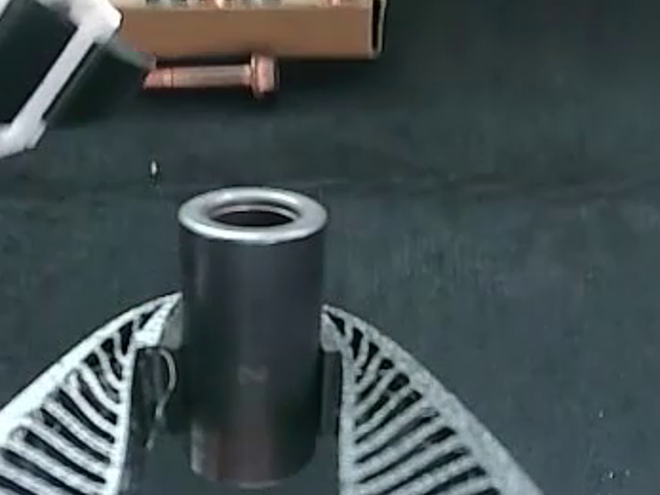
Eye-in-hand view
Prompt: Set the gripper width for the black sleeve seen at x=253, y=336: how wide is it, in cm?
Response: Maybe 1.9 cm.

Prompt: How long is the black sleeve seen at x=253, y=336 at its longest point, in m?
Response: close to 0.042 m

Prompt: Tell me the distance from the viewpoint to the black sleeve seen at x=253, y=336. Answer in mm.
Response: Roughly 114 mm.

